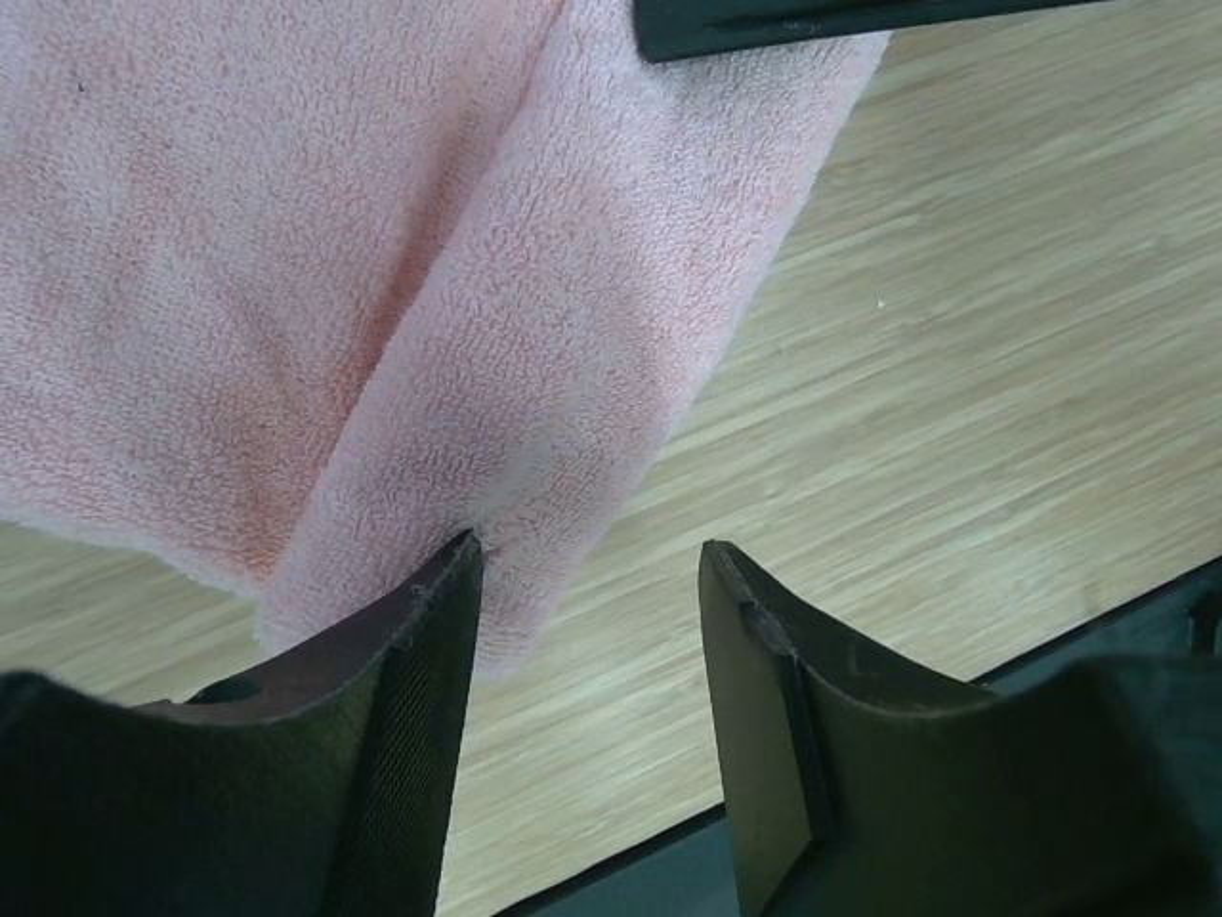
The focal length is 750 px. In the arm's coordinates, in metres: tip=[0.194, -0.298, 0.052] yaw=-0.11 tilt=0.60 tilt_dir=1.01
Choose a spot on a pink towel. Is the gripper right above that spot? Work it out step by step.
Pink towel: at (371, 277)
Going straight down, the gripper lands at: (585, 537)
Error right in the picture ≈ -0.038 m
Error up in the picture ≈ 0.052 m
Picture right, in the arm's axes = (cos(yaw), sin(yaw)) = (cos(-0.11), sin(-0.11)) = (0.994, -0.110)
Picture up, in the arm's axes = (-sin(yaw), cos(yaw)) = (0.110, 0.994)
Move = error right × picture right + error up × picture up = -0.038 × (0.994, -0.110) + 0.052 × (0.110, 0.994) = (-0.032, 0.056) m
New position = tip + move = (0.194, -0.298) + (-0.032, 0.056) = (0.162, -0.242) m
Length of the move = √((-0.032)² + 0.056²) = 0.064 m
Lined up (within 0.02 m)? 0.064 ≥ 0.02, so no
